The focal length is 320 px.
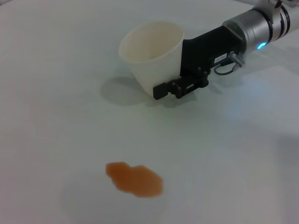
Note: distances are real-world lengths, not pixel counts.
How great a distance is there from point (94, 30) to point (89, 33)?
1.9 cm

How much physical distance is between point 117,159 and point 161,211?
72 mm

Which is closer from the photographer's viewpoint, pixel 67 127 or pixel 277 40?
pixel 67 127

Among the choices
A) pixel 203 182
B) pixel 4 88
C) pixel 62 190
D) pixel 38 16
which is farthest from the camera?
pixel 38 16

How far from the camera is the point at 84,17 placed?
585 millimetres

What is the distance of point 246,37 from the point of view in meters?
0.431

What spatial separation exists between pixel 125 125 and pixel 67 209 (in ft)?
0.425

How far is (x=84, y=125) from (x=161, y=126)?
0.094 metres

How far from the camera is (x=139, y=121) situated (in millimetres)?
390

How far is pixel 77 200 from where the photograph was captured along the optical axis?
28.8 centimetres

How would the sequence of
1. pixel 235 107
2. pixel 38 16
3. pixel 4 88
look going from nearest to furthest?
pixel 4 88 → pixel 235 107 → pixel 38 16

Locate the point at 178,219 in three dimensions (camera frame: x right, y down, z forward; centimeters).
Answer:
(2.7, 9.8, 29.4)

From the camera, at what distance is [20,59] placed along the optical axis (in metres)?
0.445

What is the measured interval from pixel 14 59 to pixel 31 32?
85 millimetres

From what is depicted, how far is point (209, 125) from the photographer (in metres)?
0.408

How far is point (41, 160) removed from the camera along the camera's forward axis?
1.032ft

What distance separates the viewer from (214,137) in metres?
0.392

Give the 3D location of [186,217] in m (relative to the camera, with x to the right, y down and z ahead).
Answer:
(0.034, 0.098, 0.297)

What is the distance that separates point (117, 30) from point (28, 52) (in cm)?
17.2

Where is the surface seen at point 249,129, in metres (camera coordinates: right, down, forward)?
(0.130, 0.023, 0.417)

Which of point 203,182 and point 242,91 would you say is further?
point 242,91

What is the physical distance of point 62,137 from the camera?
0.344 metres

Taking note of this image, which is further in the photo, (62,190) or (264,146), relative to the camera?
(264,146)
